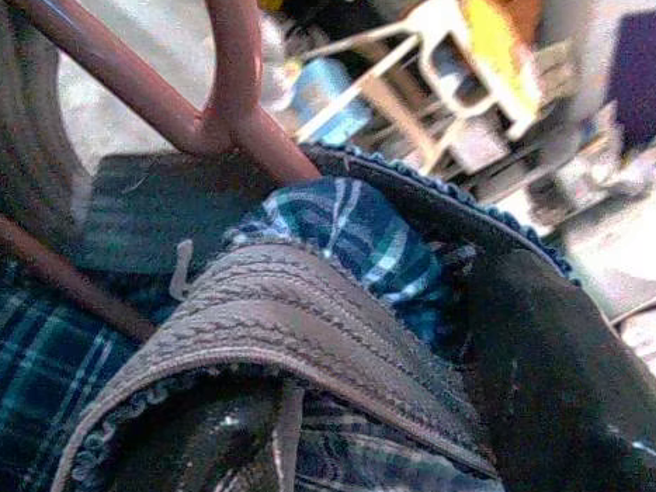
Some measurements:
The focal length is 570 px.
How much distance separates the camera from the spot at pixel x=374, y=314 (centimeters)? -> 8.6 cm
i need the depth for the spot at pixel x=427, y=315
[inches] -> 3.9 in
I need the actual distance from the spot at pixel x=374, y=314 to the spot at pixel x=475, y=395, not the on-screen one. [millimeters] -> 19 mm
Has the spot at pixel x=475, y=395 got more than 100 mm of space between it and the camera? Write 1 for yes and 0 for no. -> 0
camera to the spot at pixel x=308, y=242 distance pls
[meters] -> 0.096 m
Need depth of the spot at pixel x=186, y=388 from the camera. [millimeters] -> 61 mm
